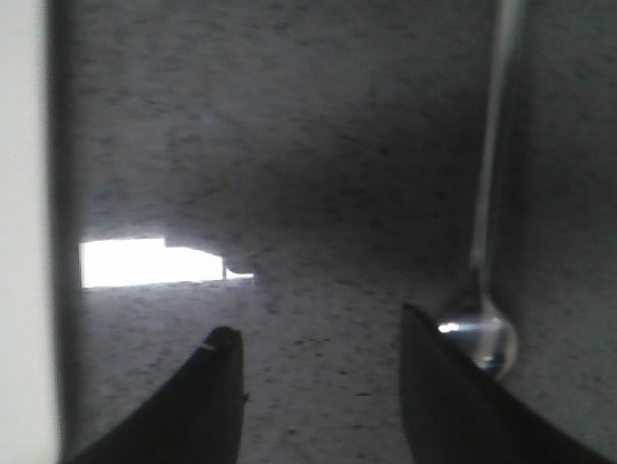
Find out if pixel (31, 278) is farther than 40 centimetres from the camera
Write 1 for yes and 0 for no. 0
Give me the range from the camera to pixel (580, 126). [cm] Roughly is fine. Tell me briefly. About 19 centimetres.
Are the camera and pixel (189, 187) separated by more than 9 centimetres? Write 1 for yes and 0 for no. 1
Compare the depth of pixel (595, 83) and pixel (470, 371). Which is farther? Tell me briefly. That's pixel (595, 83).
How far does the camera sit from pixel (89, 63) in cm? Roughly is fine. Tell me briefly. The camera is 18 centimetres from pixel (89, 63).
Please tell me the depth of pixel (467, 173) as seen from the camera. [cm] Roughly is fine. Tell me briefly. 19 centimetres or so.
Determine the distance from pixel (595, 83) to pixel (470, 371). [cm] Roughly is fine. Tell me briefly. Straight line: 15 centimetres.
